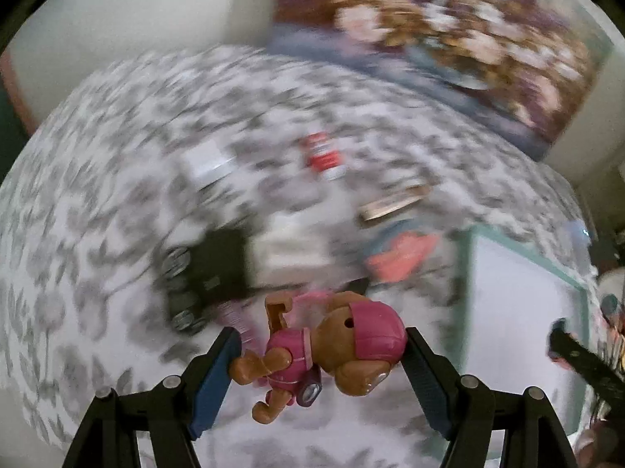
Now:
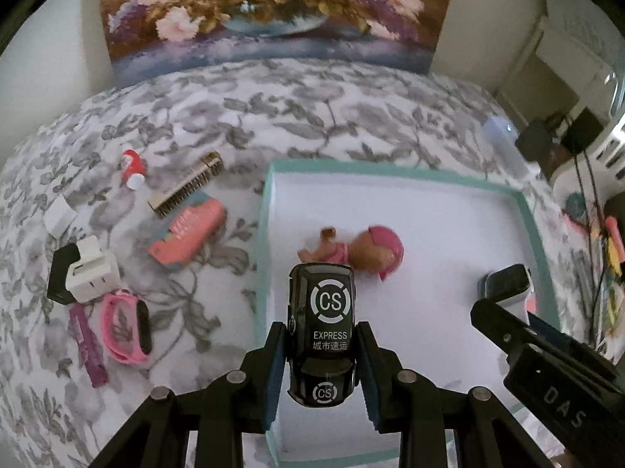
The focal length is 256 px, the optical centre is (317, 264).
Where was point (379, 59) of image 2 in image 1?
[512, 138]
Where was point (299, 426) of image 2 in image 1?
hidden
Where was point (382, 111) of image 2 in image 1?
[517, 194]
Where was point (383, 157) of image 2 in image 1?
[517, 237]
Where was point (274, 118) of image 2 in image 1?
[450, 169]
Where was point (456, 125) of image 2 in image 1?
[556, 221]
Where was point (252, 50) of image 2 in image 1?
[420, 83]
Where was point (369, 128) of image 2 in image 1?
[510, 208]
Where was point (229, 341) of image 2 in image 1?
hidden
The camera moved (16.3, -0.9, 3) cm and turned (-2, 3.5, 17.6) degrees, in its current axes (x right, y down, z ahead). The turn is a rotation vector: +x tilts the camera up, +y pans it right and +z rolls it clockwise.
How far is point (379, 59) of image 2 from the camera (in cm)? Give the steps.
In image 1: (512, 138)
Lens distortion: too large to triangulate
Estimated depth ~ 33.2 cm
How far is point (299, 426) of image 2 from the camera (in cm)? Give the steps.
In image 1: hidden, so can't triangulate
Estimated depth ~ 16.0 cm
